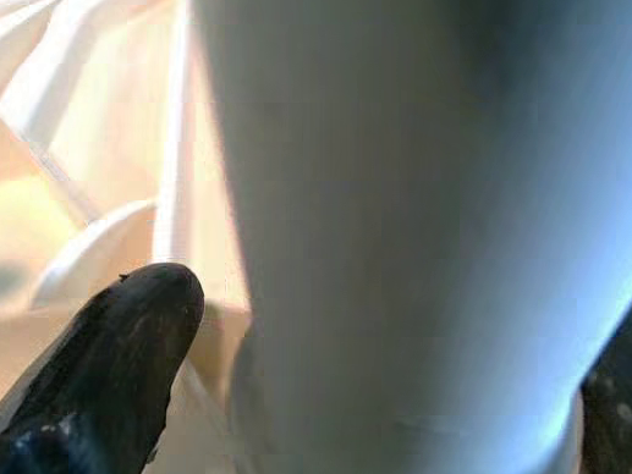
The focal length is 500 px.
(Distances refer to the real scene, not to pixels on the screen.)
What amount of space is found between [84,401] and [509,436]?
54 millimetres

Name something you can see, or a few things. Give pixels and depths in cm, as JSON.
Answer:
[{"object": "thick white tube", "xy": [426, 192], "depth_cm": 5.3}]

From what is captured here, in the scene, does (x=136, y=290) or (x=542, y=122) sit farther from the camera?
(x=136, y=290)

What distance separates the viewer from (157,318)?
0.253 ft

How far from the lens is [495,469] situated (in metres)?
0.064

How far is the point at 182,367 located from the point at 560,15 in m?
0.086

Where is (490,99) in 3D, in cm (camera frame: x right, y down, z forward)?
(1.7, -1.3, 4.9)

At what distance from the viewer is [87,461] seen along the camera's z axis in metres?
0.059

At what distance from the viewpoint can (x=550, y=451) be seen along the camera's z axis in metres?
0.068

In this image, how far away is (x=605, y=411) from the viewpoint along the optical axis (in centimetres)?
6.6

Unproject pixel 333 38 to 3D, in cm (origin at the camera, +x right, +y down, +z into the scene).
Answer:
(0.2, -2.2, 5.4)

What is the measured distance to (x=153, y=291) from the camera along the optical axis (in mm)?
81

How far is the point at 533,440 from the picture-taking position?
0.066 metres

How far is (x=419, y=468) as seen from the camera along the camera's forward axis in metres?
0.061

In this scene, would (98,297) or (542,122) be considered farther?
(98,297)

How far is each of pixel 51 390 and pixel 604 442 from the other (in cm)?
7.2
